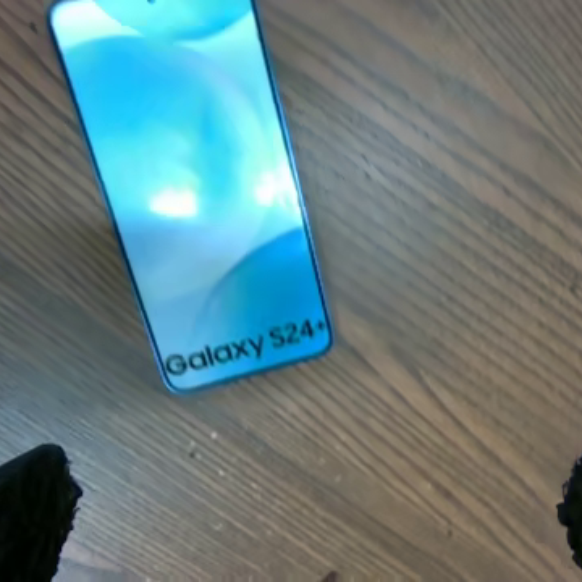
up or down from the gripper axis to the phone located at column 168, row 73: Up.
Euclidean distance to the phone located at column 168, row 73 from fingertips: 6.5 in.
